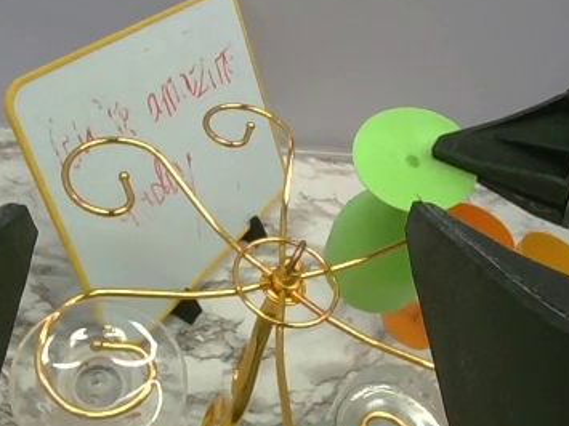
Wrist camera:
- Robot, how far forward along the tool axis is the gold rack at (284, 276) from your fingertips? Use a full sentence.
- The approach depth from the fingertips to the gold rack at (284, 276) is about 7.1 cm.
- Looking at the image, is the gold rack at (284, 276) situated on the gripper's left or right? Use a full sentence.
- Relative to my fingers, the gold rack at (284, 276) is on my right.
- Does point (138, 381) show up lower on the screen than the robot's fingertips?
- Yes.
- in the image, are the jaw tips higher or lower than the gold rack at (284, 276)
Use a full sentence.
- In the image, the jaw tips appear higher than the gold rack at (284, 276).
